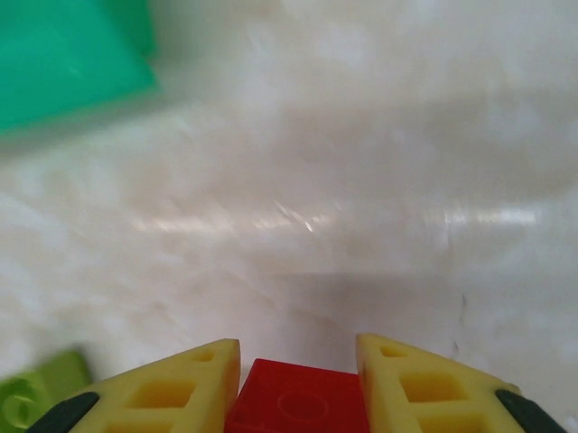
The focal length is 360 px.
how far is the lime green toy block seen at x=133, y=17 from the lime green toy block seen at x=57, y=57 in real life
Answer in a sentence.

The segment joining the lime green toy block seen at x=57, y=57 and the lime green toy block seen at x=133, y=17 has a length of 3 cm.

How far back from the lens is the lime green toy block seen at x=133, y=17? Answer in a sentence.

Relative to the camera, the lime green toy block seen at x=133, y=17 sits at a depth of 12 cm.

